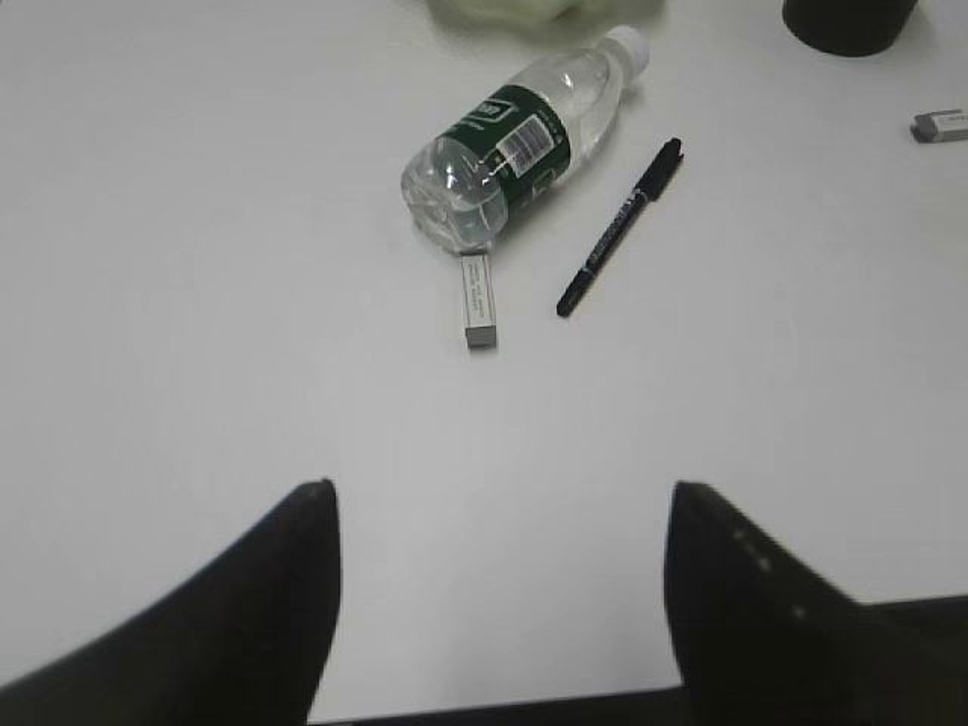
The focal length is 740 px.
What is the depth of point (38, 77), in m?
0.48
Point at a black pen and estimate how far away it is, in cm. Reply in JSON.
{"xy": [651, 188], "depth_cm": 41.4}
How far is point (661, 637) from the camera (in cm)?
30.0
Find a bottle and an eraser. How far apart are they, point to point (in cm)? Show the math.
Bottle: at (525, 139), depth ≈ 36.4 cm
Eraser: at (475, 265), depth ≈ 38.4 cm
Difference across the image ≈ 6.4 cm
Depth difference = 38.4 − 36.4 = 2.0 cm
Total distance = √(difference across the image² + depth difference²) = √(6.4² + 2.0²) = 6.7 cm
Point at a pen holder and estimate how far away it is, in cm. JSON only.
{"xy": [835, 26], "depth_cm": 46.3}
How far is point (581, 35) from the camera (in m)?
0.50
